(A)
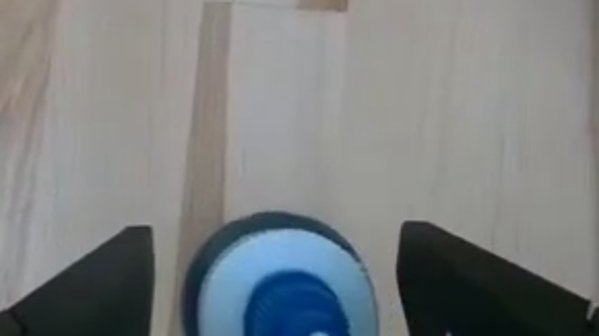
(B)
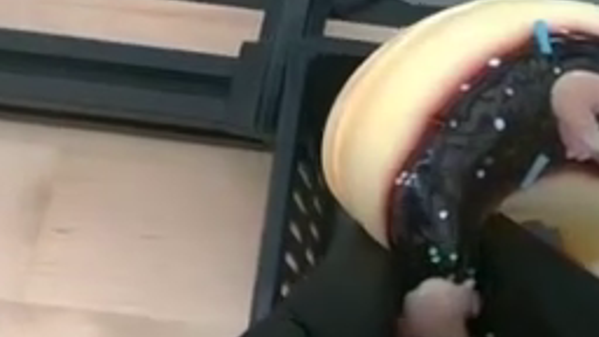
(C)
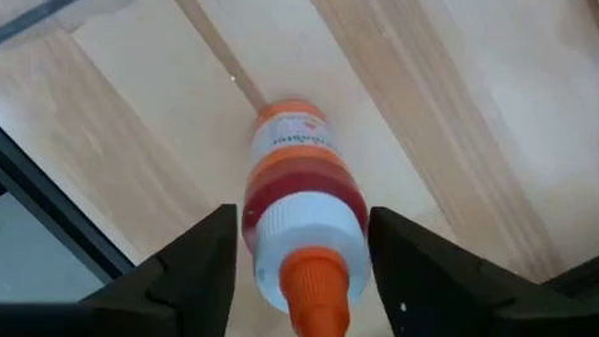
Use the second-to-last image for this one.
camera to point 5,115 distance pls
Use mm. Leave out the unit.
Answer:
225
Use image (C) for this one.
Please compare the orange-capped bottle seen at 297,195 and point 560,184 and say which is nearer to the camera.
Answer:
orange-capped bottle seen at 297,195
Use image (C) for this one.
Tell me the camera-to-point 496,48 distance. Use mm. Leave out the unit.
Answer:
174
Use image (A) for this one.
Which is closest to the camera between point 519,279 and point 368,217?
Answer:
point 519,279
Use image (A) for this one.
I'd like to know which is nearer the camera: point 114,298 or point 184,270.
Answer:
point 114,298
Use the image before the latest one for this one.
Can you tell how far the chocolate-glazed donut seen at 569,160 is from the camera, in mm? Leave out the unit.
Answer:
98
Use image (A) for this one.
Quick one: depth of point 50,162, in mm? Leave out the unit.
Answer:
190
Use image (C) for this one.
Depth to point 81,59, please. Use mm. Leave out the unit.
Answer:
162
